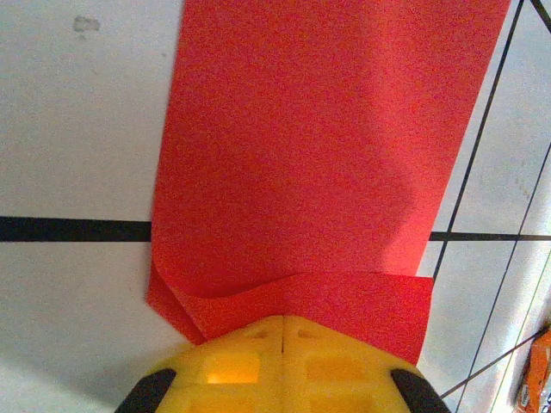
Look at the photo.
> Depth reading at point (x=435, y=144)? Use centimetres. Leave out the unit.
11.7
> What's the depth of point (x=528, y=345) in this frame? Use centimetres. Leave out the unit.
32.3
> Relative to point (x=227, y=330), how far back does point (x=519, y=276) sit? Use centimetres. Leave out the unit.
15.5
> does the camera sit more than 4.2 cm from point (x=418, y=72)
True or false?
True
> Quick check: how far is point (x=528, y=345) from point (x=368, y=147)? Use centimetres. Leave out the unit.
34.8
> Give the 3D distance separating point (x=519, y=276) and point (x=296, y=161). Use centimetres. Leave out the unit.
23.5
